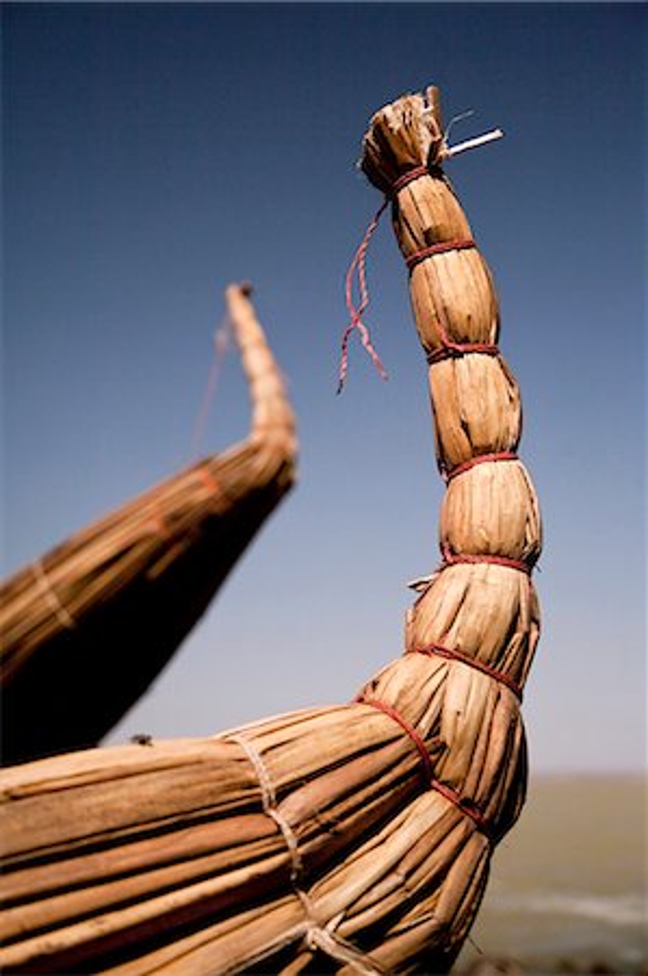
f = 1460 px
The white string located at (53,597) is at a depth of 309 cm.
